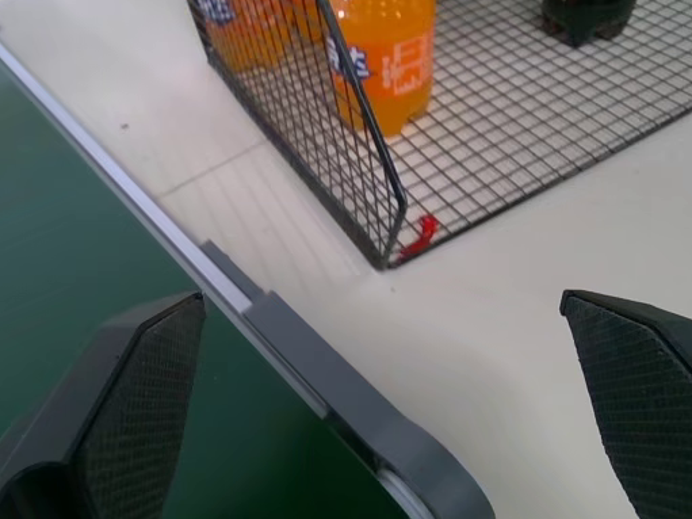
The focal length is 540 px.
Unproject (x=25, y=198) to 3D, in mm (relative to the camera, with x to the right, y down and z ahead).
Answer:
(-137, -26, 223)

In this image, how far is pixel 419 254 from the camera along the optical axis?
0.270m

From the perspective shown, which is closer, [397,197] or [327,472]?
[327,472]

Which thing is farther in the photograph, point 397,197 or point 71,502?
point 397,197

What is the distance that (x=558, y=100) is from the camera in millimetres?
333

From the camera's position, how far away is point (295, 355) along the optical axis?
0.164 meters

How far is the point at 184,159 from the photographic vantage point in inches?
13.30

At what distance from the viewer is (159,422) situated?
0.257 feet

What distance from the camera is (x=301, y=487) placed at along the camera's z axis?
0.140m

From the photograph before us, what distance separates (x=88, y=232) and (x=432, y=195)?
0.175m

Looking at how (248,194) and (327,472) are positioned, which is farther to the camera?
(248,194)

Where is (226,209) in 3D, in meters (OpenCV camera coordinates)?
(-0.069, -0.029, 0.306)

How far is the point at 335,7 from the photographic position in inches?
10.81

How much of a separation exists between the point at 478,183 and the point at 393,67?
7.9 cm

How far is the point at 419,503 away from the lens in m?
0.134

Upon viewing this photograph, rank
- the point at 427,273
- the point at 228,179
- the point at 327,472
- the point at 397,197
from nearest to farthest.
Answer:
the point at 327,472 < the point at 397,197 < the point at 427,273 < the point at 228,179

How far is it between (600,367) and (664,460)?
0.79 inches

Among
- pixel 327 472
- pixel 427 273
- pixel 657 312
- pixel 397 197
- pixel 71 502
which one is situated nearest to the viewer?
pixel 71 502

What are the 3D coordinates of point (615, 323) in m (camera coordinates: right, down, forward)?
(0.044, 0.010, 0.087)

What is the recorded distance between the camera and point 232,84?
0.373 metres

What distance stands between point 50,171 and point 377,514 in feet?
0.654

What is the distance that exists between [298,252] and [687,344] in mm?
220

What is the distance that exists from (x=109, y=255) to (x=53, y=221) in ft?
0.116
